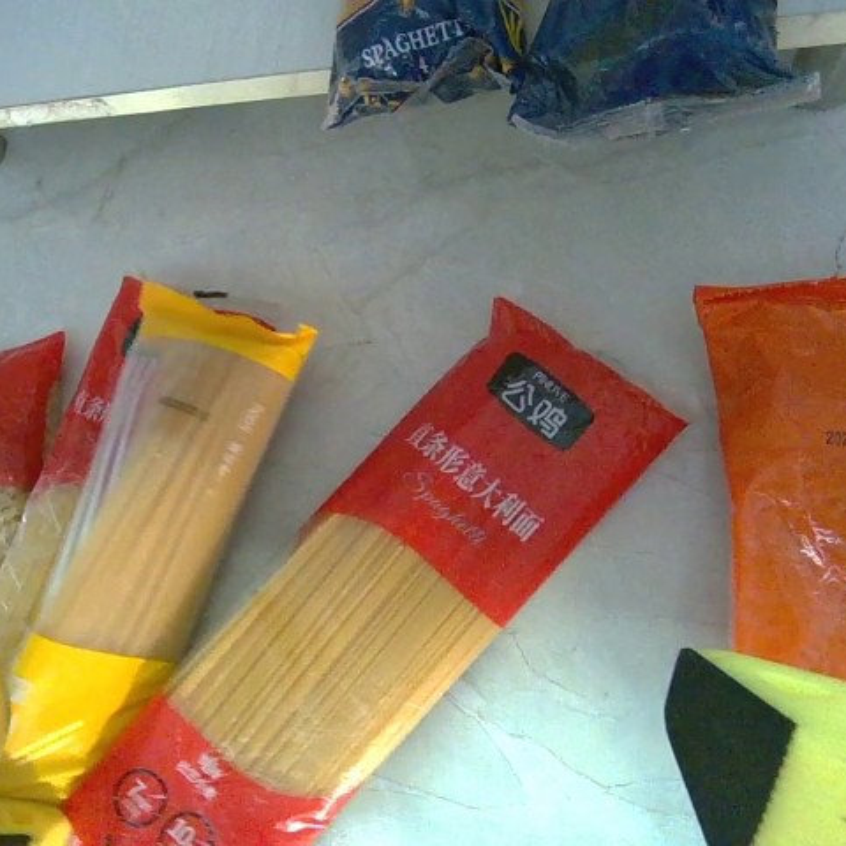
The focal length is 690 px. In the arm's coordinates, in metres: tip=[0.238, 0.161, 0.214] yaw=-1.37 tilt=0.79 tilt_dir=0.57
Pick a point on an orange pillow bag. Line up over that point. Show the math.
Orange pillow bag: at (813, 476)
Spot straight below the gripper: (514, 633)
Gap right in the picture ~ 0.101 m
Gap up in the picture ~ 0.048 m
Picture right, in the arm's axes = (cos(yaw), sin(yaw)) = (cos(-1.37), sin(-1.37)) = (0.199, -0.980)
Picture up, in the arm's axes = (-sin(yaw), cos(yaw)) = (0.980, 0.199)
Move = gap right * picture right + gap up * picture up = 0.101 * (0.199, -0.980) + 0.048 * (0.980, 0.199) = (0.067, -0.089) m
New position = tip + move = (0.238, 0.161) + (0.067, -0.089) = (0.305, 0.072) m
Distance to move = sqrt(0.067**2 + (-0.089)**2) = 0.111 m
Already lined up (within 0.02 m)? 0.111 >= 0.02, so no
